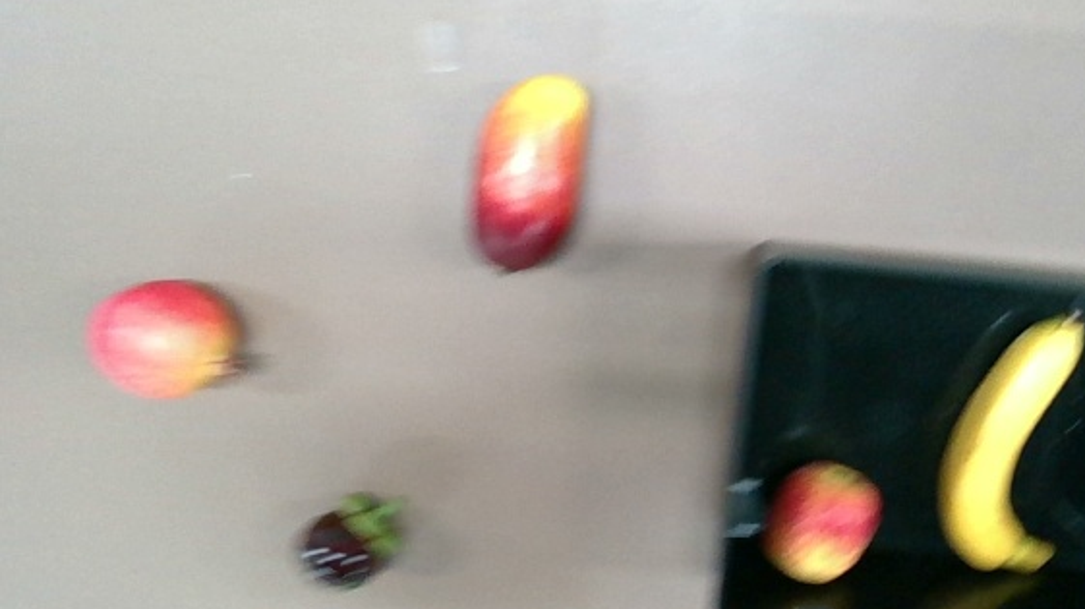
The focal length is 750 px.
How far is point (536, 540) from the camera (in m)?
0.574
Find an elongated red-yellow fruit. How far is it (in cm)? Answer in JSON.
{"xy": [528, 169], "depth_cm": 43.7}
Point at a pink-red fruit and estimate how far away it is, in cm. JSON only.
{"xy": [165, 337], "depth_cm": 47.3}
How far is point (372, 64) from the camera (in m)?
0.474
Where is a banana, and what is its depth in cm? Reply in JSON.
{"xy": [1006, 443], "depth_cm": 50.1}
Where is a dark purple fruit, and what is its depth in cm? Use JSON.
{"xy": [349, 540], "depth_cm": 53.0}
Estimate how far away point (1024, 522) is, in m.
0.553
